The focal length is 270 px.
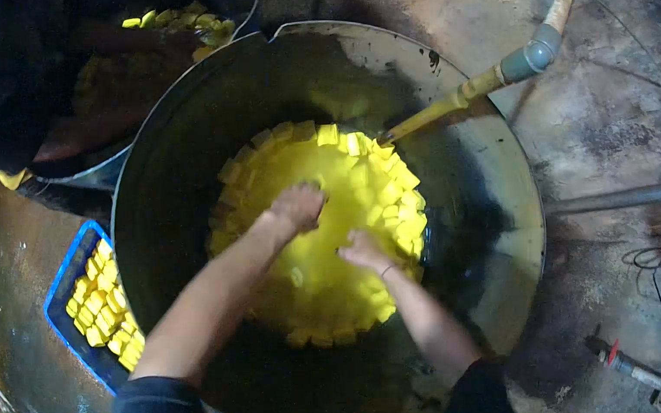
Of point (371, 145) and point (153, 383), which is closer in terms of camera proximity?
point (153, 383)

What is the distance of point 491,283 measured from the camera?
0.447 meters

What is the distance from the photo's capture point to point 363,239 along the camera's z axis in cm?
51.4

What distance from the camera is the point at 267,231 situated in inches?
12.67

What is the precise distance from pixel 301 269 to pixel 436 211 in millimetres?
375

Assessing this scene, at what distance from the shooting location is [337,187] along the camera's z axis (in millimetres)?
689

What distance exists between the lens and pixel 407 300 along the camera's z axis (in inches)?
14.93

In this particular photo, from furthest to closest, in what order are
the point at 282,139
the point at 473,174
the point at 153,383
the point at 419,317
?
the point at 282,139, the point at 473,174, the point at 419,317, the point at 153,383

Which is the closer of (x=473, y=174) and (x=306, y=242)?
(x=473, y=174)

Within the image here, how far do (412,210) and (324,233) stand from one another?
232 mm

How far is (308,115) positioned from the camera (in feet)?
2.027

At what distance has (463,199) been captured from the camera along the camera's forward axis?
549 millimetres

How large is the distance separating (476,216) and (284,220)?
0.412 m

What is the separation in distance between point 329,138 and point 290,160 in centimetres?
11.1

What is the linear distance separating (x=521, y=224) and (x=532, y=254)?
5.9cm

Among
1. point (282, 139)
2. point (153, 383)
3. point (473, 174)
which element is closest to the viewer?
point (153, 383)

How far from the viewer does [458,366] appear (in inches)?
10.80

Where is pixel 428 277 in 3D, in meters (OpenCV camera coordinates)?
(0.259, 0.183, 0.656)

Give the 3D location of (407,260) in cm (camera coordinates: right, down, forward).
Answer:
(20.2, 13.9, 66.6)

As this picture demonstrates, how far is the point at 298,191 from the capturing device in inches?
16.86

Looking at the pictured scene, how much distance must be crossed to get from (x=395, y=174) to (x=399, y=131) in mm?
158

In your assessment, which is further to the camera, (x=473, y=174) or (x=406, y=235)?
(x=406, y=235)

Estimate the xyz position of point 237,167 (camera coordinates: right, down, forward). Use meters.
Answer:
(-0.208, -0.090, 0.571)
